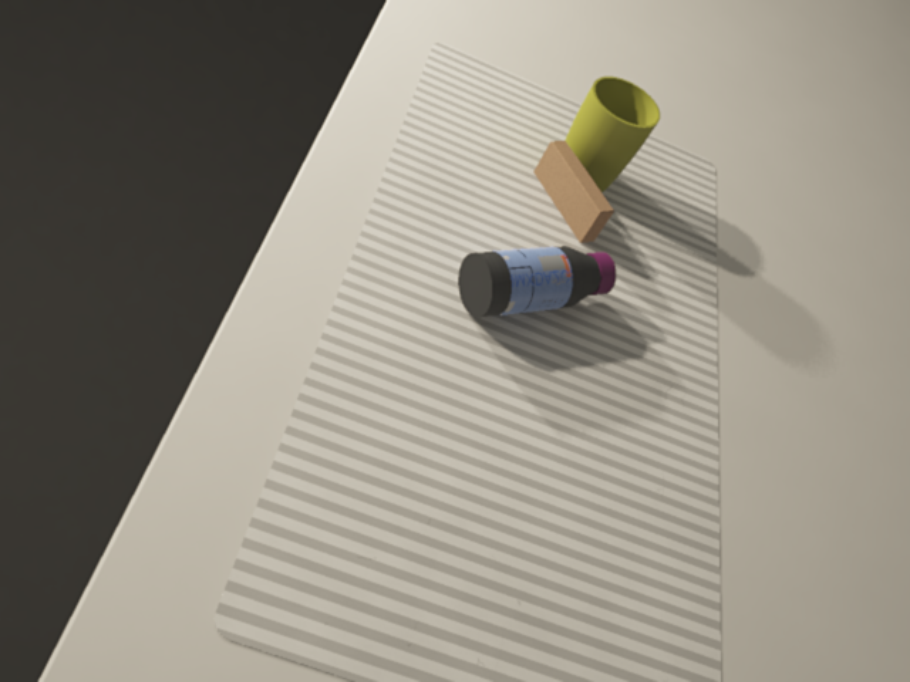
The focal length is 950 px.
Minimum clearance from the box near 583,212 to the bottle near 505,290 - 3.5 centimetres
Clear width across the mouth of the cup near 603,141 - 5.3 centimetres
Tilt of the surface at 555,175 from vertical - 0°
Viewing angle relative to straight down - 43°
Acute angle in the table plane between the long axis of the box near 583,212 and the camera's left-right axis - 63°
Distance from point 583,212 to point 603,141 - 5.7 centimetres
